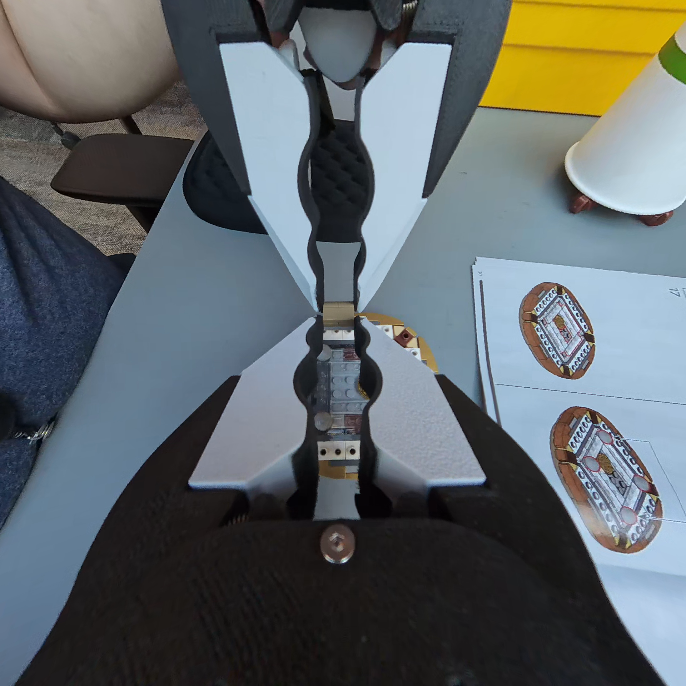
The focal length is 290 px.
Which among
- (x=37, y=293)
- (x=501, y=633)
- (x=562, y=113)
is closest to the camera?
(x=501, y=633)

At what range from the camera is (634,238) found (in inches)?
9.17

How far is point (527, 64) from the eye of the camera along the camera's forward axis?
0.839ft

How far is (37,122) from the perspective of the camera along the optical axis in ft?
4.436

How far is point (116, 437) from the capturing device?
0.582 ft

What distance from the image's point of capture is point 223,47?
83mm

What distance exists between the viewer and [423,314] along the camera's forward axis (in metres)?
0.209

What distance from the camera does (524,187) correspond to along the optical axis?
255mm

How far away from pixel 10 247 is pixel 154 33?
166mm

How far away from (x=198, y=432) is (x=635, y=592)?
225mm

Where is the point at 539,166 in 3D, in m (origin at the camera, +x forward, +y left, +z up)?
(0.264, -0.180, 0.161)

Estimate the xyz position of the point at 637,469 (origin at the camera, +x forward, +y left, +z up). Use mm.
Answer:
(158, -162, -69)

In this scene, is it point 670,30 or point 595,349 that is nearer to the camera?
point 595,349

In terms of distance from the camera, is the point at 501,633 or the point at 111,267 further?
the point at 111,267

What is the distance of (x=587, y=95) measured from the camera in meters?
0.271

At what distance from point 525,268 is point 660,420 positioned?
12.6 cm

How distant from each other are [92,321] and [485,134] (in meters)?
0.371
